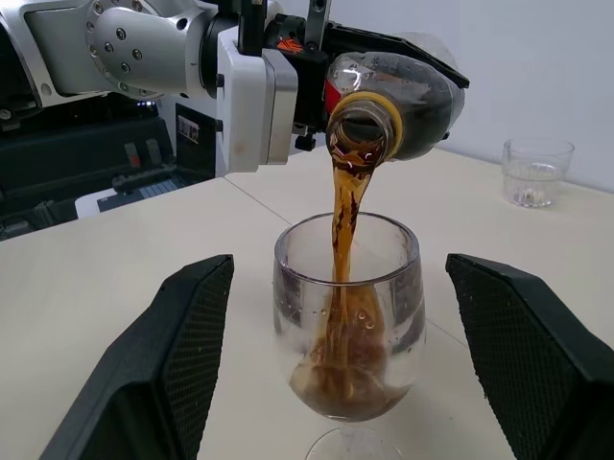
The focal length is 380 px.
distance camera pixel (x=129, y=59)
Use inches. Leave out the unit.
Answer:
8.7
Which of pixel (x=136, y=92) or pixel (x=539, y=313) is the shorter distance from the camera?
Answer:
pixel (x=539, y=313)
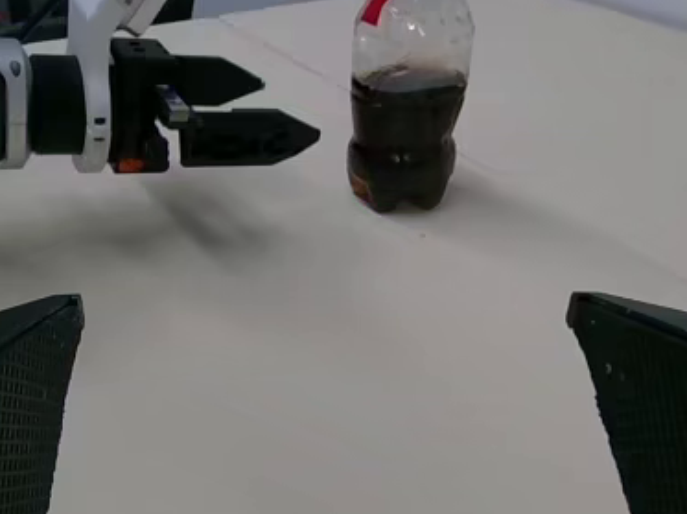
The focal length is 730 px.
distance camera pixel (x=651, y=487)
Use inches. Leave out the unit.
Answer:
3.5
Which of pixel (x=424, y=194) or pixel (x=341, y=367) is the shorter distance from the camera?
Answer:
pixel (x=341, y=367)
